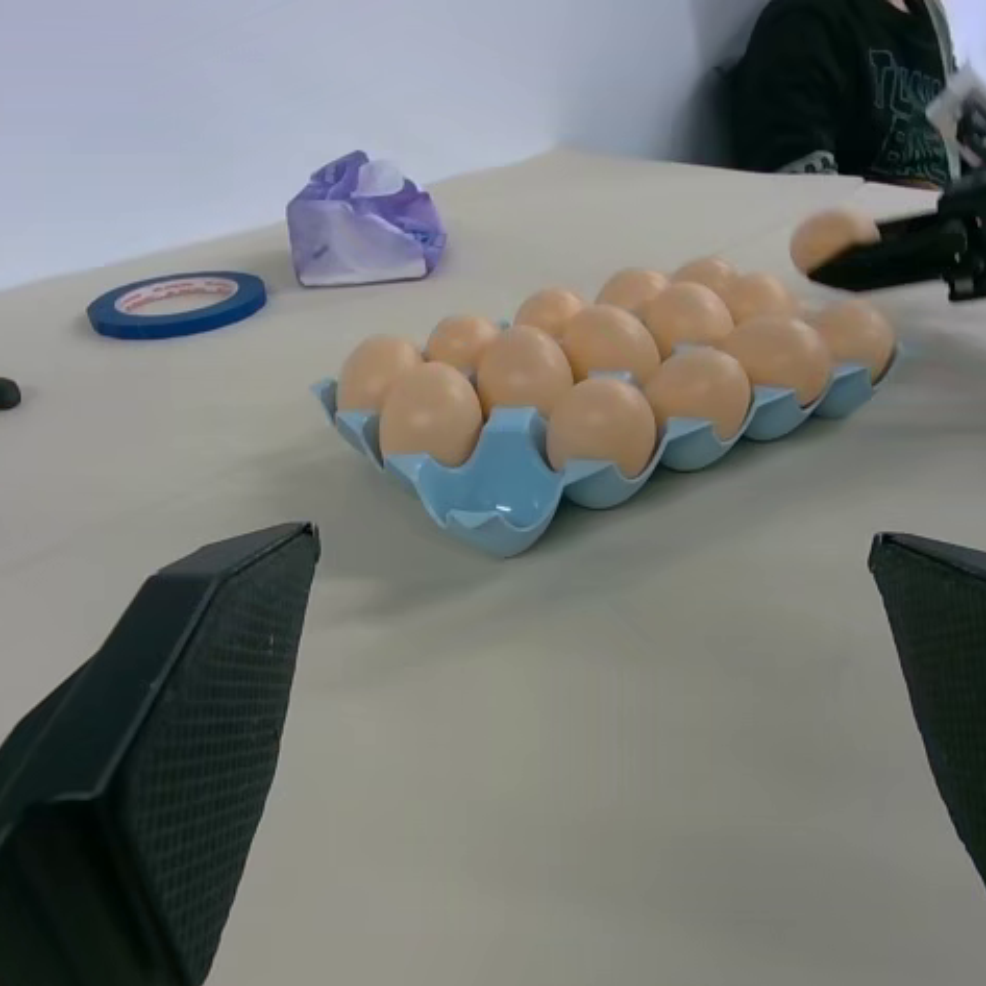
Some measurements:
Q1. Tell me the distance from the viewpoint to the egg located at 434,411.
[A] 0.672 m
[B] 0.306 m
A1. [B] 0.306 m

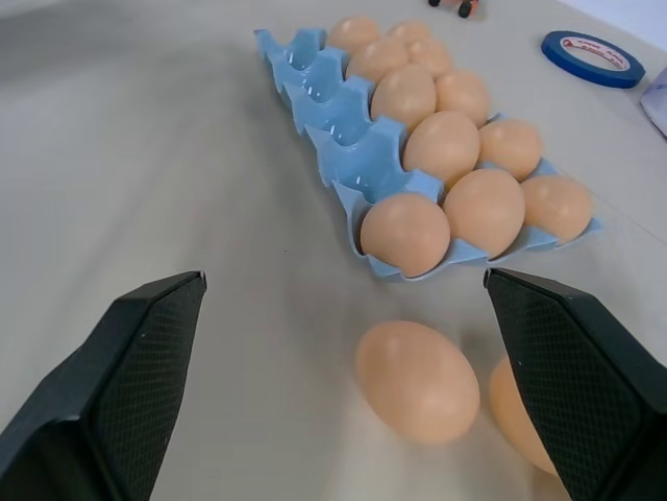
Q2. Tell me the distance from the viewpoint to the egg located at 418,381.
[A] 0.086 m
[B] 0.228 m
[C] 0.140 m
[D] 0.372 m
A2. [C] 0.140 m

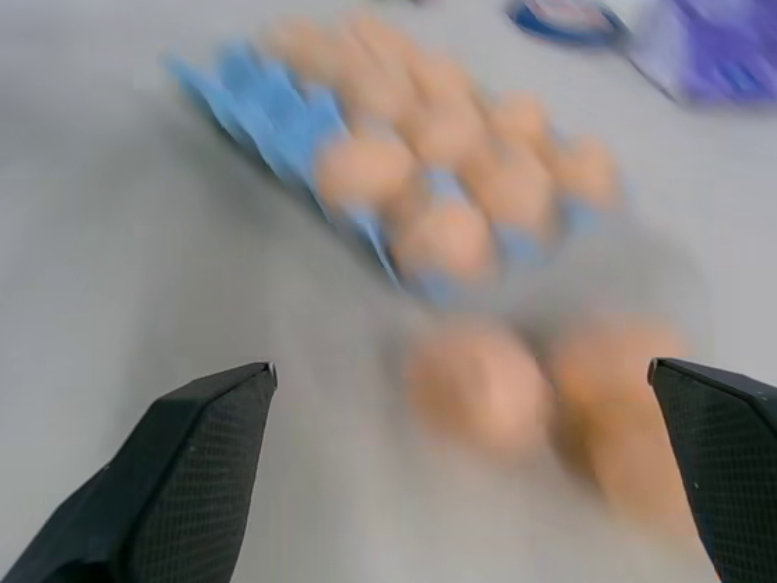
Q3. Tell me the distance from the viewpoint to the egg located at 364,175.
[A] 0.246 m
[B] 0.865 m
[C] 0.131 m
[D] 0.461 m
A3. [A] 0.246 m

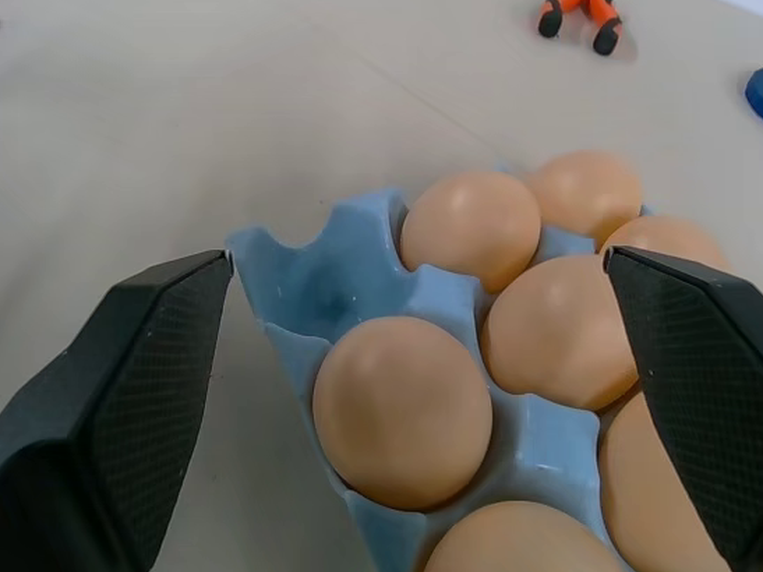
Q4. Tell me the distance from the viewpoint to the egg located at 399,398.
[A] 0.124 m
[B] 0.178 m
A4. [A] 0.124 m

